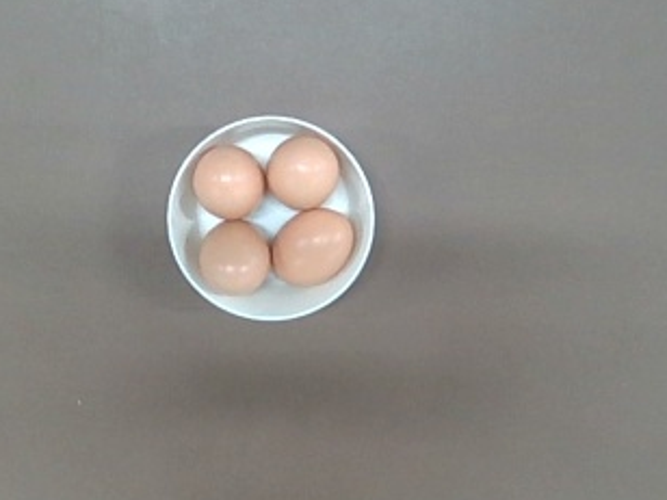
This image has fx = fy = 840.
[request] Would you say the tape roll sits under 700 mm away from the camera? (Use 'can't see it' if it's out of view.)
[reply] can't see it
[request] Where along the depth axis is the surface at (109, 42), counting from the camera?
[reply] 505 mm
